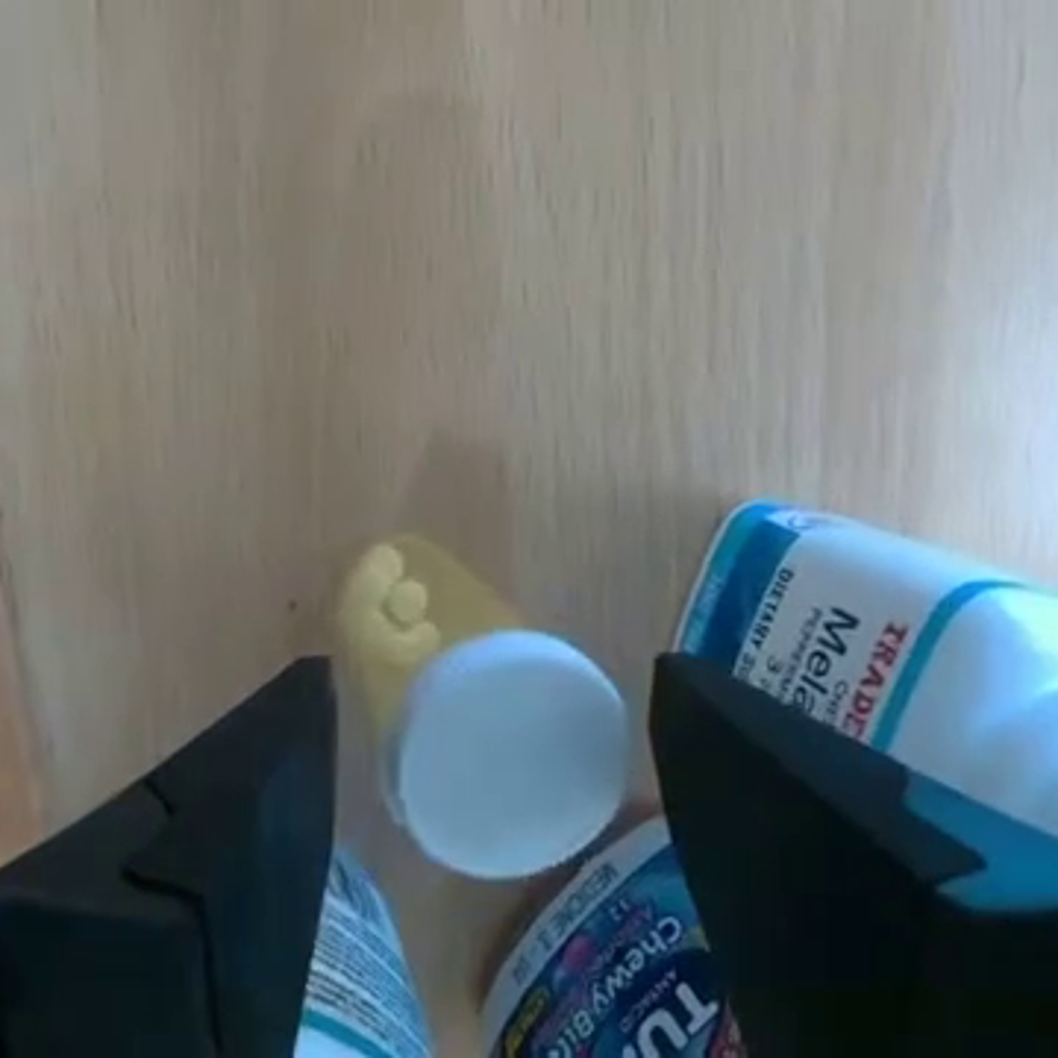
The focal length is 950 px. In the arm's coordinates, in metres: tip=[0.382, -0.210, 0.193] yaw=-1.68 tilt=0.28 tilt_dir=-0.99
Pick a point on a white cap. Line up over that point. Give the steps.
White cap: at (486, 747)
Spot straight below the gripper: (507, 692)
Gap right in the picture ≈ -0.006 m
Gap up in the picture ≈ -0.002 m
Picture right, in the arm's axes = (cos(yaw), sin(yaw)) = (cos(-1.68), sin(-1.68)) = (-0.109, -0.994)
Picture up, in the arm's axes = (-sin(yaw), cos(yaw)) = (0.994, -0.109)
Move = gap right × picture right + gap up × picture up = -0.006 × (-0.109, -0.994) + (-0.002) × (0.994, -0.109) = (-0.001, 0.006) m
Goal = tip + move = (0.382, -0.210) + (-0.001, 0.006) = (0.381, -0.204) m
Distance to move = √((-0.001)² + 0.006²) = 0.006 m
Lined up to begin with (within 0.02 m)? 0.006 < 0.02, so yes
